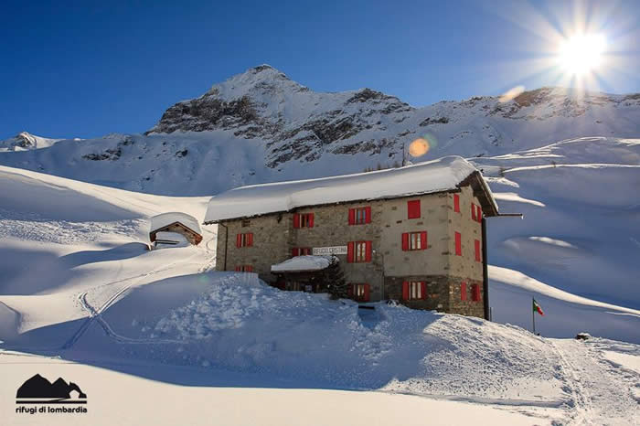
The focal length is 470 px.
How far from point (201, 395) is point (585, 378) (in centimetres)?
1143

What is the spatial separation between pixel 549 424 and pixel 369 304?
12.7 meters

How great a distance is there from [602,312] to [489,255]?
12.5 meters

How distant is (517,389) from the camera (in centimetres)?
1280

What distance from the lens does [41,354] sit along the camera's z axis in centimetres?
1539

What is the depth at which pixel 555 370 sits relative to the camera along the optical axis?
48.4 ft

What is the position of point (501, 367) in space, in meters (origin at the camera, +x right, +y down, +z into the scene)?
(5.68, 4.82, 14.62)

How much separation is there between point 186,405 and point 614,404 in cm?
1025

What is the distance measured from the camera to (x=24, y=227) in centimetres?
3816

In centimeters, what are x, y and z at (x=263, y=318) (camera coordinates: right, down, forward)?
(-229, 431, 1906)

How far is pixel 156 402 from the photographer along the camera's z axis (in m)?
8.78

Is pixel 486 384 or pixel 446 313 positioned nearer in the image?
pixel 486 384

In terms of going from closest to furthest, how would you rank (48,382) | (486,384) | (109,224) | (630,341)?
(48,382)
(486,384)
(630,341)
(109,224)

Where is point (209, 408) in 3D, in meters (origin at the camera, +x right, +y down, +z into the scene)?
(-2.03, 3.59, 8.60)

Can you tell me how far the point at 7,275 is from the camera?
29328 millimetres

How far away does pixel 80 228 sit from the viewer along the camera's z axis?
4228cm

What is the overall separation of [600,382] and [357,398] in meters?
7.93

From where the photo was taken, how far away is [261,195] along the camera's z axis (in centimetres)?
2911

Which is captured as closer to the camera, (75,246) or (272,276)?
(272,276)

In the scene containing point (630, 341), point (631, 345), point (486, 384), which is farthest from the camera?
point (630, 341)

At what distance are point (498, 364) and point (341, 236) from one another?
11.9 m

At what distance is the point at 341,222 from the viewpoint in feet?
83.3

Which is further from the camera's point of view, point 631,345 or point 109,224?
point 109,224
